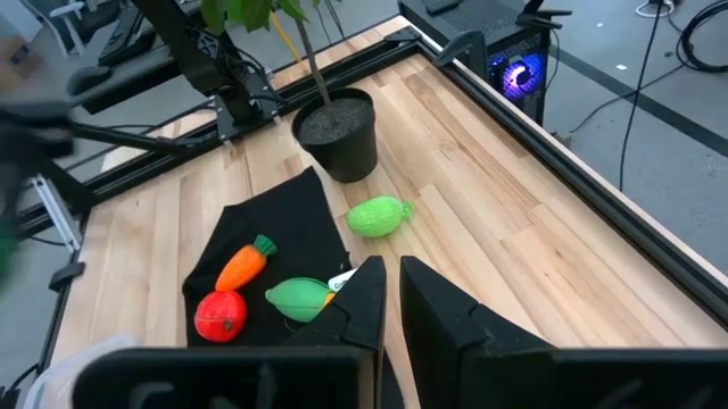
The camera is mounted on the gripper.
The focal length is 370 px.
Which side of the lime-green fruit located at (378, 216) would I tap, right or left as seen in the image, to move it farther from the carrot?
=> left
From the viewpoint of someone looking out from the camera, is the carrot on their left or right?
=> left
